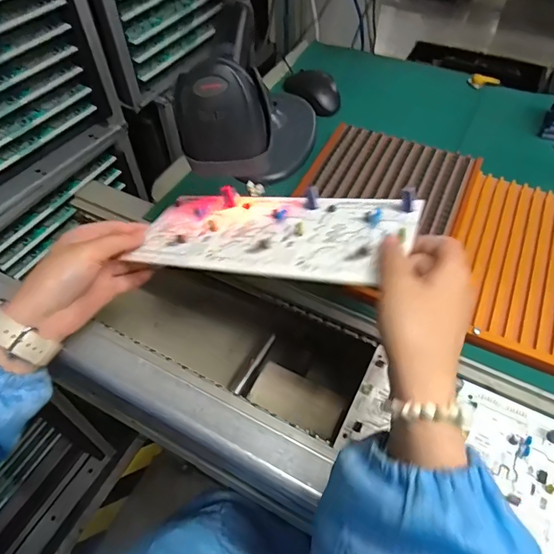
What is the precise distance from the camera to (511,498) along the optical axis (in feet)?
1.09

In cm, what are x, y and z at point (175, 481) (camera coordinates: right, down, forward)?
(-25.0, 50.2, 106.4)

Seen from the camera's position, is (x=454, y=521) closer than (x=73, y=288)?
Yes

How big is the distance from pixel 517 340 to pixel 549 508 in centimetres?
13.6

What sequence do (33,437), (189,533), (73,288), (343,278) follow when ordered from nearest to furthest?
1. (343,278)
2. (73,288)
3. (189,533)
4. (33,437)

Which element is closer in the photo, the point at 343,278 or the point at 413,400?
the point at 413,400

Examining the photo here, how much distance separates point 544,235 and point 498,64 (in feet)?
5.81

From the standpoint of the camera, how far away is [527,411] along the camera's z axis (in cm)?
38.0

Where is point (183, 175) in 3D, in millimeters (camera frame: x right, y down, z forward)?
(-118, -129, 549)

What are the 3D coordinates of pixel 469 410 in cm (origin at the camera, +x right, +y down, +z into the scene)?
(16.6, 11.5, 37.4)

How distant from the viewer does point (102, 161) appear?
28.48 inches

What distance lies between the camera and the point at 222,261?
36.6 centimetres

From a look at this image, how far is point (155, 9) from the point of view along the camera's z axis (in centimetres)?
74.1

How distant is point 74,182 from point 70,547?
2.743 feet

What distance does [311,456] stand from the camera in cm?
34.8

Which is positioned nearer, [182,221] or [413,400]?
[413,400]

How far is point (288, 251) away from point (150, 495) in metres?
0.94

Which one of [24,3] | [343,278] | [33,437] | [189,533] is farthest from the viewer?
[33,437]

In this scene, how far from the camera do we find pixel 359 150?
21.35 inches

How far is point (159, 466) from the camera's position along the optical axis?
107.4 centimetres

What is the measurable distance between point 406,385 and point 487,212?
322 millimetres

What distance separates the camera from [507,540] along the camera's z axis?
0.23m

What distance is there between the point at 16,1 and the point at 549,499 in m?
0.74
